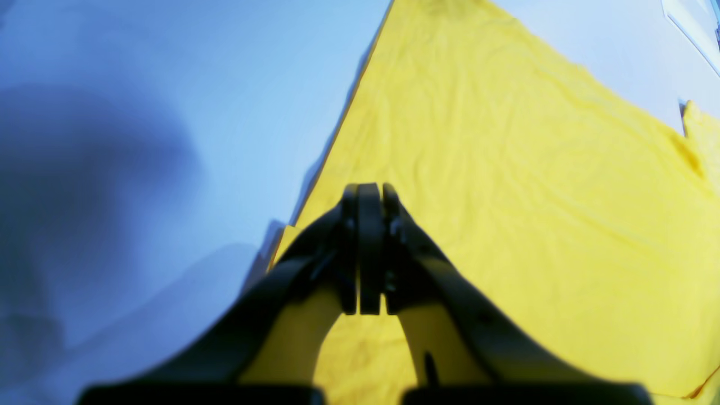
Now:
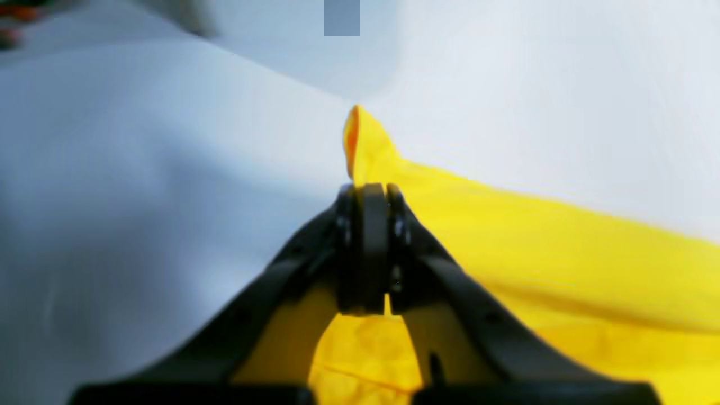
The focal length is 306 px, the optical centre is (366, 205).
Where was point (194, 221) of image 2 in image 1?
[236, 55]
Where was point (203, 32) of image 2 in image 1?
out of view
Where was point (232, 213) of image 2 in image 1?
[279, 63]
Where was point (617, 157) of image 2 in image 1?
[615, 157]
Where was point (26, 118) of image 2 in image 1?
out of view
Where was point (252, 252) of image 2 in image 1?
[291, 109]
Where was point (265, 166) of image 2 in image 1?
[325, 32]
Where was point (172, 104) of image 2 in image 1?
out of view
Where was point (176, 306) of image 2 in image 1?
[197, 131]
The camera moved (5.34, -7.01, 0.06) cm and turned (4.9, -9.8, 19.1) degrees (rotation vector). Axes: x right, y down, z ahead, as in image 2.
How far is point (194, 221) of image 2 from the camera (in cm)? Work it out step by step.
Match in image 1: (236, 55)
Lens distortion: small
Corrected for the turn = (236, 55) rotated by (-4.9, 9.8, -19.1) degrees = (263, 131)
Disparity in y = 131 - 221 = -90 px
Pixels from centre = 131 - 205 = -74 px
Depth = (focal length * move down - pixels from centre * move ahead) / disparity = (306 * (-7.01) - (-74) * 0.06) / (-90) = (-2145.06 - (-4.44)) / (-90) = -2140.62 / (-90) = 23.8 cm
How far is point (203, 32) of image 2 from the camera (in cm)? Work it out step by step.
Match in image 1: out of view, so can't triangulate
Depth ~ 29.3 cm
